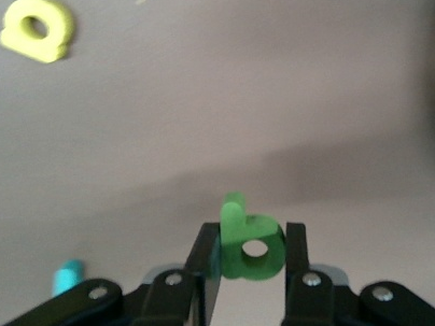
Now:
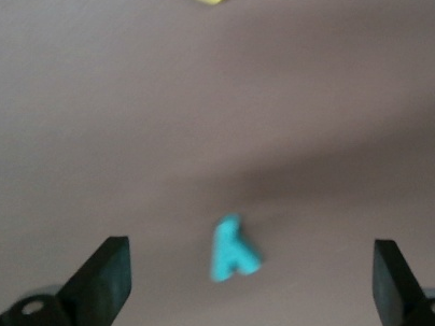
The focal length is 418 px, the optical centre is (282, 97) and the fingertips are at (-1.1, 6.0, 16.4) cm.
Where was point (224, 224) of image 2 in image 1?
[64, 270]
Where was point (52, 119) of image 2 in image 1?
out of view
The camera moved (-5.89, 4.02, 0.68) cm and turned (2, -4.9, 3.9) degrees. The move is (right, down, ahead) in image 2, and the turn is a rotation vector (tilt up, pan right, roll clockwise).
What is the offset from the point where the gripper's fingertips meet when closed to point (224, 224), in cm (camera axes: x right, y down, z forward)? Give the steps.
Same point in image 1: (64, 270)
Lens distortion: small
With the camera's turn undone = (64, 270) rotated by (-2, 4.9, -3.9) degrees = (117, 293)
Parallax in x = 117 − 224 = -107 px
Pixels from centre = 117 − 282 = -165 px
Depth = (focal length × move right − pixels from centre × move ahead) ÷ parallax = (418 × (-5.89) − (-165) × 0.68) ÷ (-107) = (-2462.02 − (-112.2)) ÷ (-107) = -2349.82 ÷ (-107) = 22.0 cm
Right of the camera = (x − centre x) × depth ÷ focal length = (224 − 282) × 22.0 ÷ 418 = -3.1 cm
Down from the camera = (y − centre y) × depth ÷ focal length = (224 − 97) × 22.0 ÷ 418 = 6.7 cm
Offset = (right, down, depth) − fingertips = (-3.1, 6.7, 22.0) − (-1.1, 6.0, 16.4) = (-2.0, 0.7, 5.6) cm
Between the fingers? no
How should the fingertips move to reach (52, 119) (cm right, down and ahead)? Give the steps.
Same point in image 1: out of view, so can't triangulate
Estimated depth ≈ 20.4 cm
Right of the camera ≈ -11.4 cm
Down from the camera ≈ 1.1 cm
Offset = (right, down, depth) − fingertips = (-11.4, 1.1, 20.4) − (-1.1, 6.0, 16.4) = (-10.3, -4.9, 4.0) cm
Between the fingers? no
